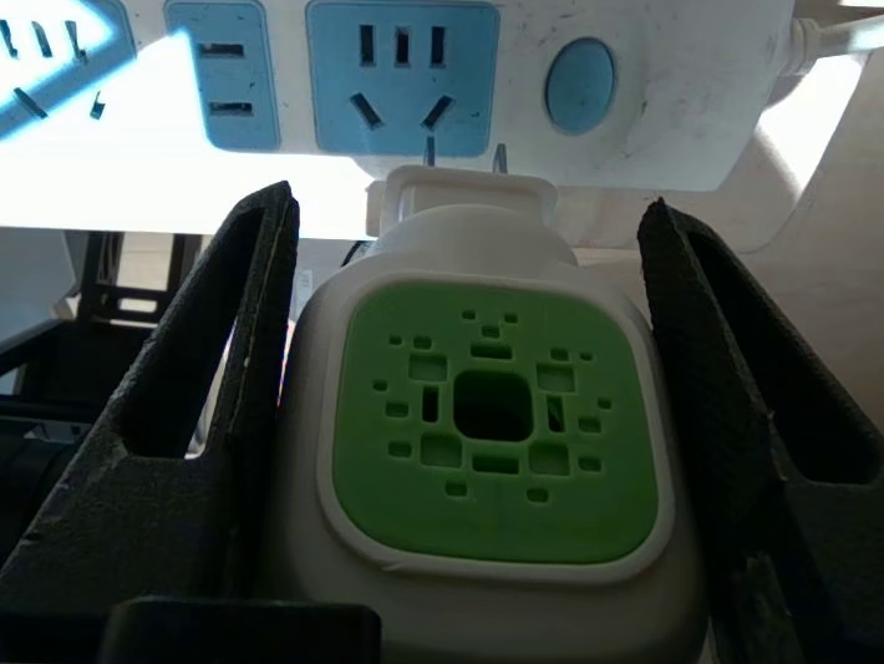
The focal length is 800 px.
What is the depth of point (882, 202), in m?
1.202
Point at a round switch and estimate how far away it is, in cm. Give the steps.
Location: (580, 84)
Edges: (544, 86), (615, 86)
Apparent size = 615 - 544 = 71 px
Physical size ≈ 1.3 cm
Distance from the camera = focal length · physical size / apparent size = 800 · 1.3 / 71 = 14.6 cm
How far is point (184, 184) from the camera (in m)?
0.200
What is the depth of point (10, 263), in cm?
105.6
